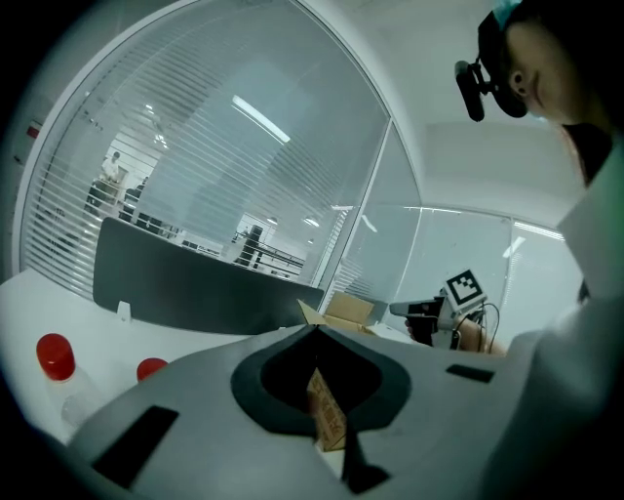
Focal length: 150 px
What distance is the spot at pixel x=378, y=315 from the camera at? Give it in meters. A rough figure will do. 1.37 meters
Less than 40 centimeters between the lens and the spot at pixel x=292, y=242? no
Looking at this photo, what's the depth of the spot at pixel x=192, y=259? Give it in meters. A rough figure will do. 0.32 meters
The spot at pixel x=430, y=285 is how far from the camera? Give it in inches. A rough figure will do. 56 inches
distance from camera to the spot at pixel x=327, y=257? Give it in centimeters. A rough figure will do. 75 centimeters
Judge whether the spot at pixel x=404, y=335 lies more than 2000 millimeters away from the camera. no
